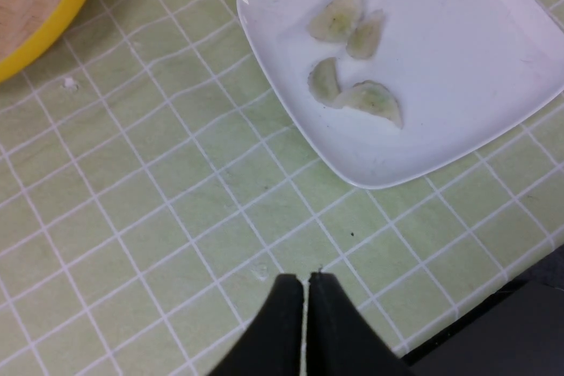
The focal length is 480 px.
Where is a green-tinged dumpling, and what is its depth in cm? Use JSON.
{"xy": [369, 98], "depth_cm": 40.3}
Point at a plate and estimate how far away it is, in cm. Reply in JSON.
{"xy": [475, 60], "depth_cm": 42.9}
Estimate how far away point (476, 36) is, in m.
0.436
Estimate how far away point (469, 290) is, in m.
0.377
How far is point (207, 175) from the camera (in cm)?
41.2
